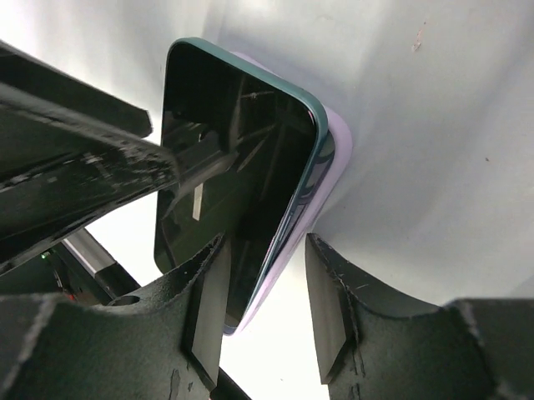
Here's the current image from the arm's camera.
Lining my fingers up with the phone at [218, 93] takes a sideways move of 2 centimetres to the left.
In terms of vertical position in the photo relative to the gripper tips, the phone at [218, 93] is further up.
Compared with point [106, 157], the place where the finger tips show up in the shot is lower.
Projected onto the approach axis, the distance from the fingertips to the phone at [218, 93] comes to 3 centimetres.
